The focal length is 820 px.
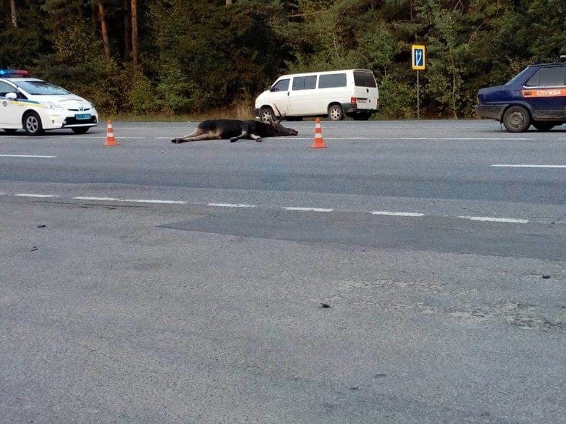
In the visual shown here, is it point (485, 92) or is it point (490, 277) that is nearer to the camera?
point (490, 277)

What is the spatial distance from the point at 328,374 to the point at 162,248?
11.7 ft

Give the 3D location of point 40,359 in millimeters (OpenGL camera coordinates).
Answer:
(-1410, -858, -4773)

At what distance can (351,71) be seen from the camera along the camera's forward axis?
29.4 m

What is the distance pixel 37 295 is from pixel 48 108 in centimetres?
1753

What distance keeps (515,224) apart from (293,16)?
120ft

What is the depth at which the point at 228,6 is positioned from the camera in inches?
1657

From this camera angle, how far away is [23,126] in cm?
2333

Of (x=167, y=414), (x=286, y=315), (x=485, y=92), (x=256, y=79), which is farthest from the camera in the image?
(x=256, y=79)

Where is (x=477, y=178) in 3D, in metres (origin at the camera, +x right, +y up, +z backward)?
(2.69, 0.47, -11.34)

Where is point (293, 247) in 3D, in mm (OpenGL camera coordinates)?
(93, -317, -7422)

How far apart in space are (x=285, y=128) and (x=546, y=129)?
20.1 ft

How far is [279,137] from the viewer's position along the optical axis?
19594mm

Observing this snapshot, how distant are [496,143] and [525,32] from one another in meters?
17.8

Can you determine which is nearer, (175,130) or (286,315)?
(286,315)

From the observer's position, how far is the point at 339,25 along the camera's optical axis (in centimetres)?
3831

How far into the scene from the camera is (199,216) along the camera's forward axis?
366 inches

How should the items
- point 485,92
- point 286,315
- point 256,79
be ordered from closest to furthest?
1. point 286,315
2. point 485,92
3. point 256,79

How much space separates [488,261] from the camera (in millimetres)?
6590

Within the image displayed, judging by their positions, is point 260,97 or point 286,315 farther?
point 260,97

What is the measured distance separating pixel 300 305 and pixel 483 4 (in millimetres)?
32439

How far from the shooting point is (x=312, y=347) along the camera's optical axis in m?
4.79

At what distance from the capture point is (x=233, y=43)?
42.4 metres
